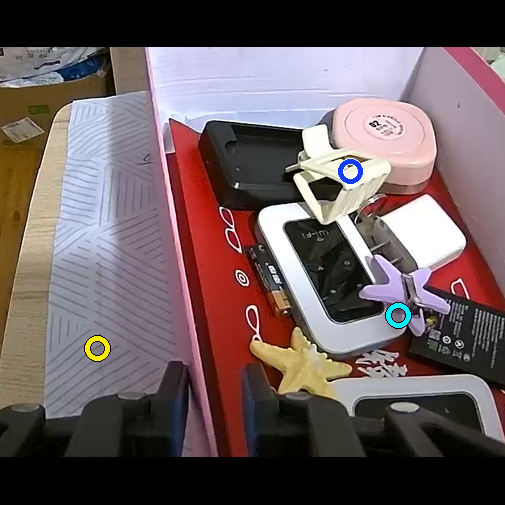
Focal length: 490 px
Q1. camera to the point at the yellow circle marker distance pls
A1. 24.3 cm

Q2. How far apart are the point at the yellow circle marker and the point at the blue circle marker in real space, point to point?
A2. 16.9 cm

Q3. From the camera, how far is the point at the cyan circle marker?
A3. 25.4 cm

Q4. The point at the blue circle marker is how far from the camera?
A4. 27.1 cm

